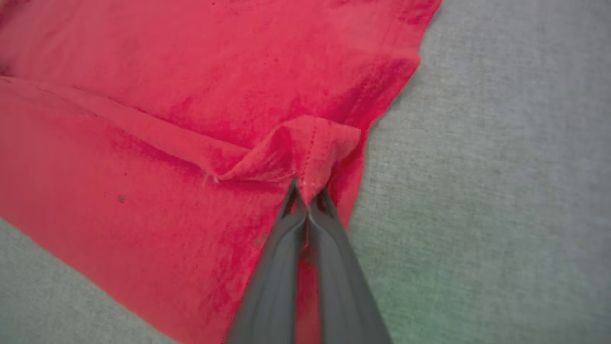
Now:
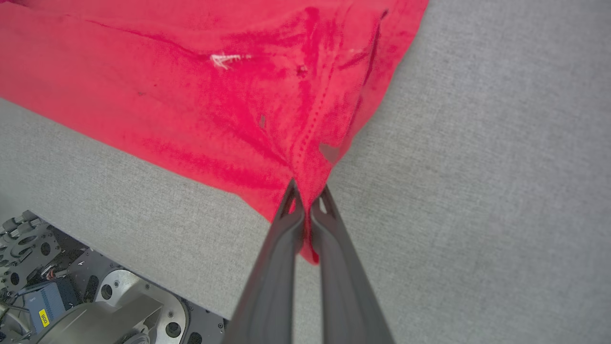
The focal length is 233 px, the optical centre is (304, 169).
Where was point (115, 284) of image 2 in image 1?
out of view
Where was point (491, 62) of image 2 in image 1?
[563, 166]
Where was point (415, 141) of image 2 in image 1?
[477, 309]
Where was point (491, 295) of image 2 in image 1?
out of view
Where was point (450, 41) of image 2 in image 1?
[494, 141]
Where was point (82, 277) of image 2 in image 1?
out of view
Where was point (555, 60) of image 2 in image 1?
out of view
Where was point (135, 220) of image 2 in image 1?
out of view
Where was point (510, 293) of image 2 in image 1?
out of view
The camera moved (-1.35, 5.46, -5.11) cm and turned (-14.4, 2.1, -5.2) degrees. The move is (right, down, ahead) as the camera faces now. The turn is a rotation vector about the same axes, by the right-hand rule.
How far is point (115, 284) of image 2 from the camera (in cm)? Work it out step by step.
Match in image 1: out of view, so can't triangulate
Depth by eye ≈ 42.1 cm
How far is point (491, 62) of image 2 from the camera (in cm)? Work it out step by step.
Match in image 1: (563, 166)
Lens distortion: too large to triangulate
Depth by eye ≈ 14.8 cm
